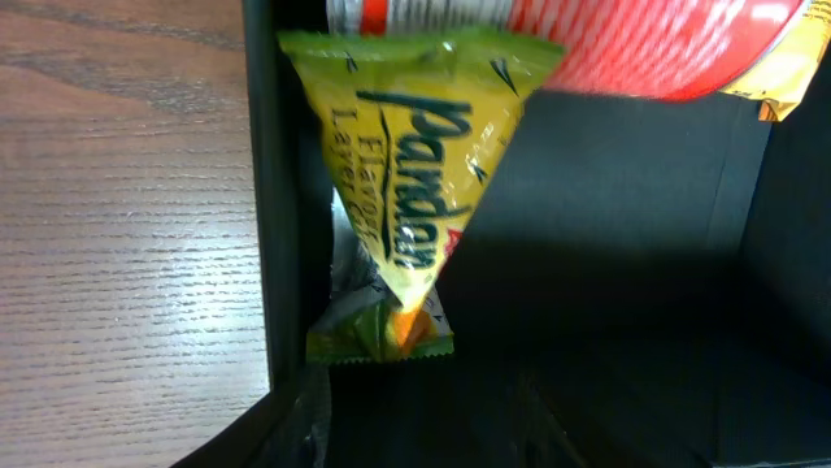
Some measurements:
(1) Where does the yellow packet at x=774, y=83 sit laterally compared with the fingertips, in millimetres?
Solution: Right by 125 mm.
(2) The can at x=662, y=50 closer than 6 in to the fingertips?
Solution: Yep.
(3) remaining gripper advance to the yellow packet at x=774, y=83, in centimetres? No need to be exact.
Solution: Roughly 8 cm.
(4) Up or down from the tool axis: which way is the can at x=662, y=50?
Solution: Up.
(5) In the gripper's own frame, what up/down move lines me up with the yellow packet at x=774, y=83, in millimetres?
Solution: Up by 55 mm.
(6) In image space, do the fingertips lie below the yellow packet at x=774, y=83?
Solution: Yep.
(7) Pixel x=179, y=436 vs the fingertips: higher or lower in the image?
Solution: Lower.
